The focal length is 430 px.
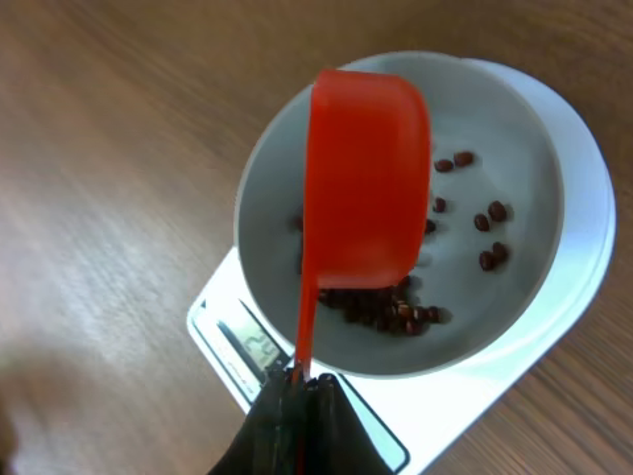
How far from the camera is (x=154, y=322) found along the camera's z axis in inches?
11.80

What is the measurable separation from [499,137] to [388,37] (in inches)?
5.29

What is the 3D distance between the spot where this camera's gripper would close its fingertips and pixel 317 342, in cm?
7.2

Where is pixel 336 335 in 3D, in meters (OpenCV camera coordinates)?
(0.008, 0.040, 0.177)

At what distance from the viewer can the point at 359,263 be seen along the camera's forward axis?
9.5cm

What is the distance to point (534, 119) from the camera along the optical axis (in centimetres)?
13.7

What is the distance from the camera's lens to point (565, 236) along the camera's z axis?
16.9cm

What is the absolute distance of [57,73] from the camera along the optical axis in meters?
0.416

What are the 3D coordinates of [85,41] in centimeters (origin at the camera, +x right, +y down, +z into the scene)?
(-22.4, -19.0, 40.7)

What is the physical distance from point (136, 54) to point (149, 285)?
207mm

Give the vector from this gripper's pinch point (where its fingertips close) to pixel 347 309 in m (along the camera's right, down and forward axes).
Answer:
(0.015, -0.003, 0.095)

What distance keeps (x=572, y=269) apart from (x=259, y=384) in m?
0.165

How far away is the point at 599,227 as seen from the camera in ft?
0.549

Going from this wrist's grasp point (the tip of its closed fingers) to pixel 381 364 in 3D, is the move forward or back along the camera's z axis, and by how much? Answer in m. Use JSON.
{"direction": "forward", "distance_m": 0.058}

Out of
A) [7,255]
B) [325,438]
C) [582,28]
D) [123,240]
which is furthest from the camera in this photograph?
[7,255]

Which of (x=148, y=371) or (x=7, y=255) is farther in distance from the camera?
(x=7, y=255)

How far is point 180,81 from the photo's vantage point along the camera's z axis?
1.111ft

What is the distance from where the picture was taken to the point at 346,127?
0.093 m

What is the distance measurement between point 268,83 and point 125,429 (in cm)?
26.0

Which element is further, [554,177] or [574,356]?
[574,356]

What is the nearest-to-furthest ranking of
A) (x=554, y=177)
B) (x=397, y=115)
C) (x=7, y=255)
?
1. (x=397, y=115)
2. (x=554, y=177)
3. (x=7, y=255)

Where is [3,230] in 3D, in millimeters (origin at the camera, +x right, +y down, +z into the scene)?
(-301, -7, 403)

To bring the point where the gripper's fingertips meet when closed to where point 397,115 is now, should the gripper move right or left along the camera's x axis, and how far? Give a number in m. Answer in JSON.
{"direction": "right", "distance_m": 0.019}

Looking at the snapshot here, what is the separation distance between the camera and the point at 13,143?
42.5cm

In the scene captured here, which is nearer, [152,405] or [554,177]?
[554,177]

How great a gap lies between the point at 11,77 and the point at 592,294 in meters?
0.561

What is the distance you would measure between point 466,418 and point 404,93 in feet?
0.493
